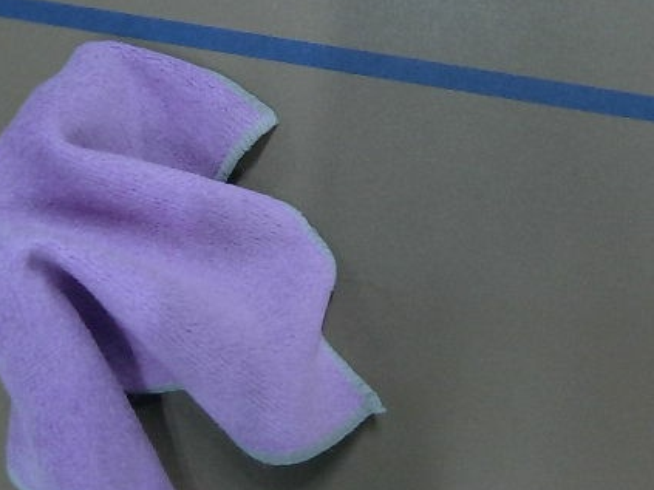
From the viewpoint of this shot, is the surface at column 575, row 210 under 10 centimetres away? (Y/N) N
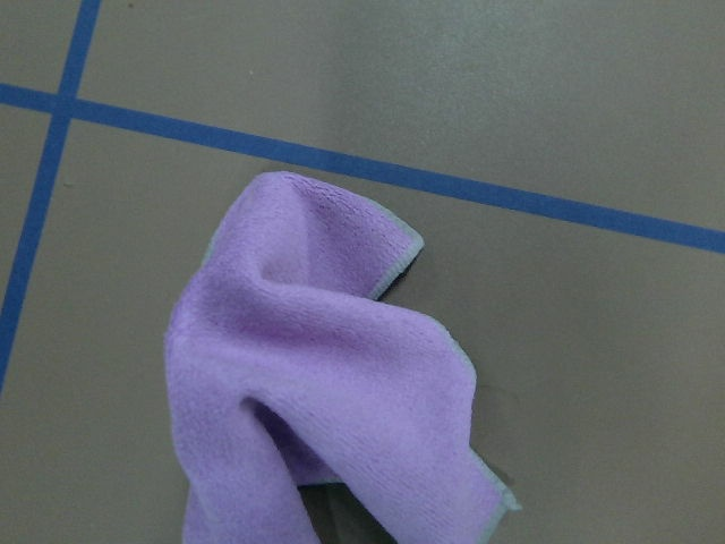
From the viewpoint of this shot, is the surface at column 334, row 67 under 40 centimetres away? (Y/N) Y
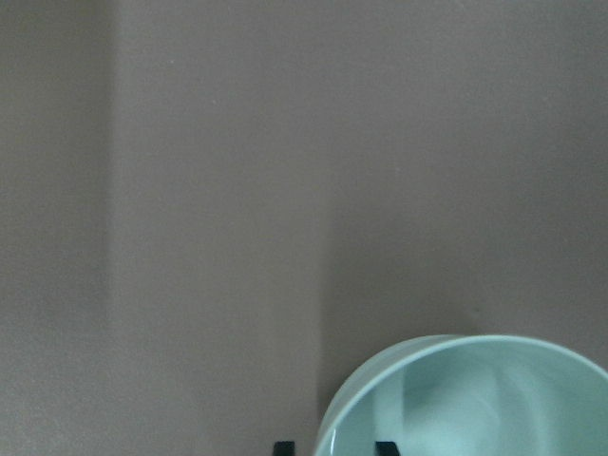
From the viewpoint of this shot, is the surface at column 288, row 91 under 8.9 centimetres away? (Y/N) N
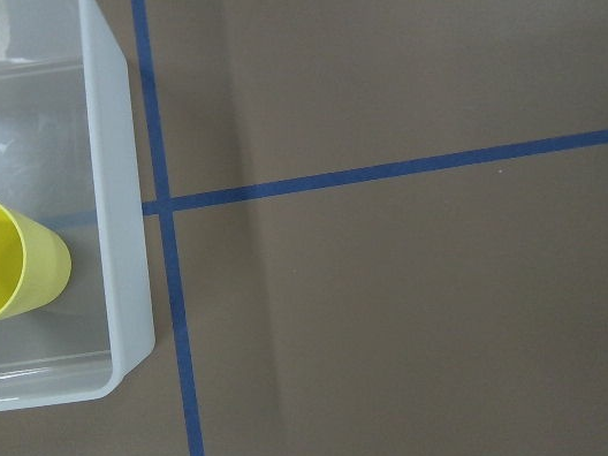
From the viewpoint of this shot, is the surface at column 192, row 392 under 80 centimetres away? (Y/N) Y
